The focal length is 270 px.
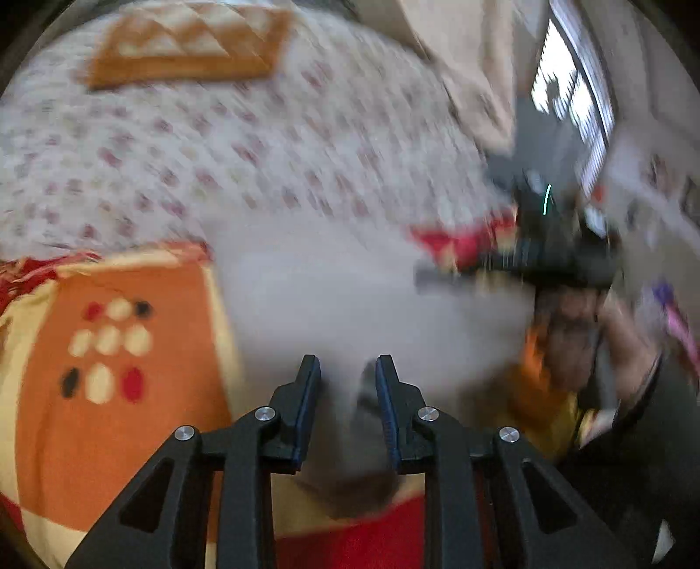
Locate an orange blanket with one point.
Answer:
(114,420)

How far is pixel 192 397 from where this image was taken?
0.567ft

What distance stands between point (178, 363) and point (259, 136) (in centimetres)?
42.1

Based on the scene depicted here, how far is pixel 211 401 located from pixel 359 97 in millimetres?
617

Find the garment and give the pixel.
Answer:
(333, 302)

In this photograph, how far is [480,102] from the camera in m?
0.615

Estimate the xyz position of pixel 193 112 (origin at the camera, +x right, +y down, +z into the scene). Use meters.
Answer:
(-0.279, -0.321, 0.338)

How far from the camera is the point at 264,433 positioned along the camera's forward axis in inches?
2.81

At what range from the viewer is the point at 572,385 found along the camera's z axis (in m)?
0.152

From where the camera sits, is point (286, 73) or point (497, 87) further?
point (497, 87)

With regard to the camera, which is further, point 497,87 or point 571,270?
point 497,87

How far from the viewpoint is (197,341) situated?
0.223 m

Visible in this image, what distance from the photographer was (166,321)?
233 mm

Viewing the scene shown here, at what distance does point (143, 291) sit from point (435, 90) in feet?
2.619

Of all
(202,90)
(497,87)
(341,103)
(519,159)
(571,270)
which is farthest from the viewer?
(519,159)

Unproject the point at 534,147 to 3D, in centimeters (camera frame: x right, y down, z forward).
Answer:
(77.2, -60.8, 80.4)

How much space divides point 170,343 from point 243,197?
290 millimetres

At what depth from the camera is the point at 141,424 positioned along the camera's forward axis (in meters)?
0.138

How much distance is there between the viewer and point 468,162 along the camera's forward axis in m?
0.706
